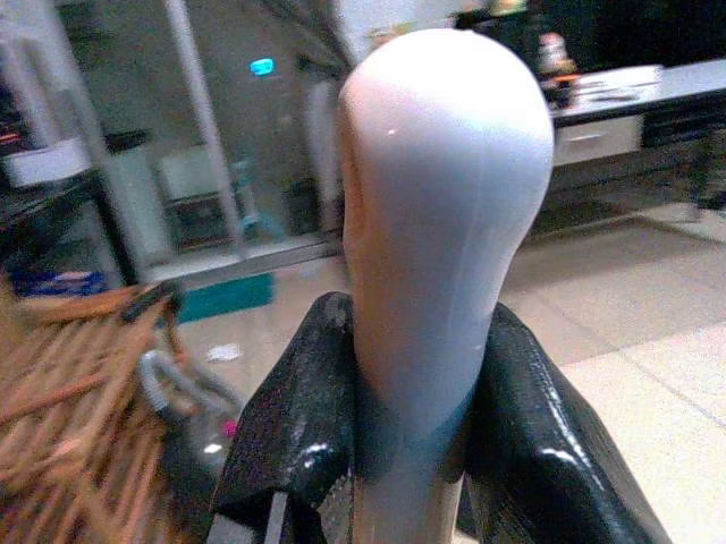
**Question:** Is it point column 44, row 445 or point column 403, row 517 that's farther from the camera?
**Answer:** Point column 44, row 445

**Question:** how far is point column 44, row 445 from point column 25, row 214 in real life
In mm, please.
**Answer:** Roughly 663 millimetres

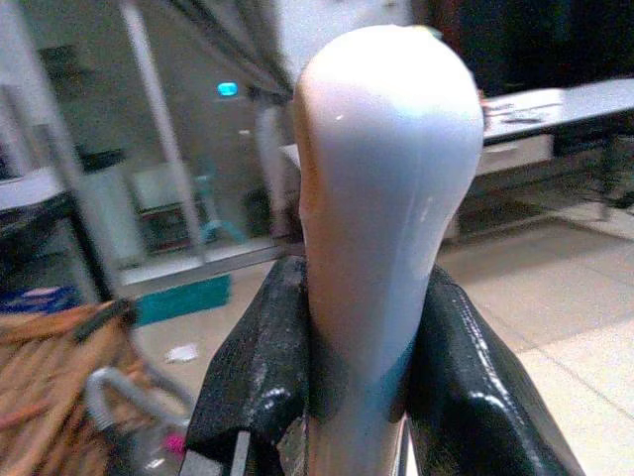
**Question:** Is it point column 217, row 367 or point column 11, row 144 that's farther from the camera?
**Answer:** Point column 11, row 144

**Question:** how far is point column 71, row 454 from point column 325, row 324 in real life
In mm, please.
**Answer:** Roughly 1014 millimetres

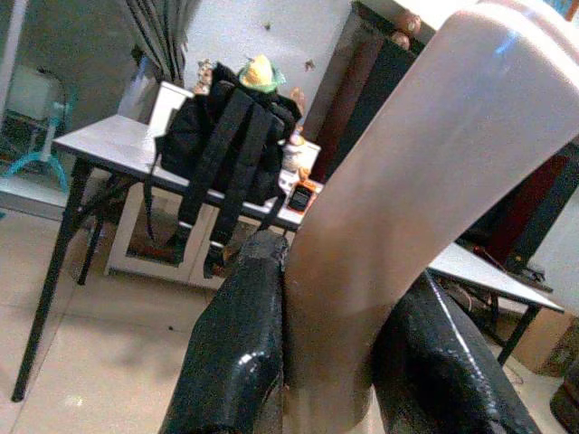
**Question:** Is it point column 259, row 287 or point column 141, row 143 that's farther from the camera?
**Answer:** Point column 141, row 143

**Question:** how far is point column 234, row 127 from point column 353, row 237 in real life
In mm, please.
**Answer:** Roughly 718 millimetres

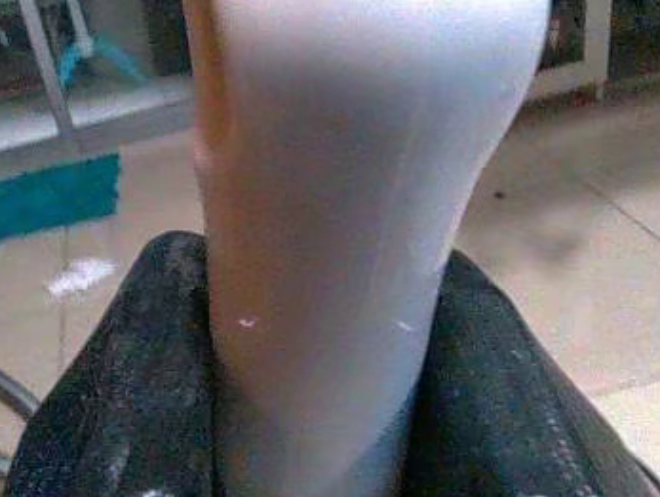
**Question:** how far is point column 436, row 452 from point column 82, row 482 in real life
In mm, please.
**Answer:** Roughly 30 millimetres

